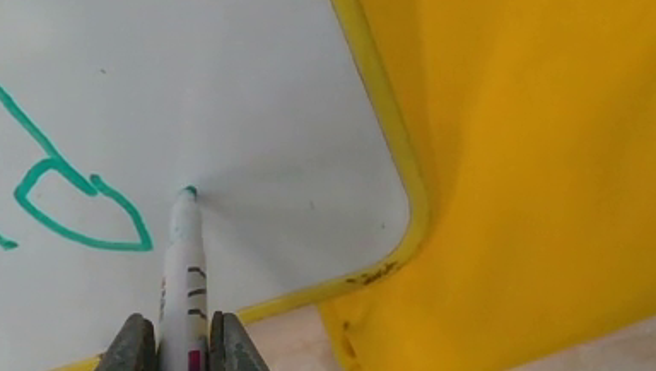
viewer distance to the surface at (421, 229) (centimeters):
21.1
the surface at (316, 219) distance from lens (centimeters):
20.6
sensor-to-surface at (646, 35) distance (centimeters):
20.6
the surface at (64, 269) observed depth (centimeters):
20.7
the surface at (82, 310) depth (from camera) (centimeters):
21.7
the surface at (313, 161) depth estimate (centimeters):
19.6
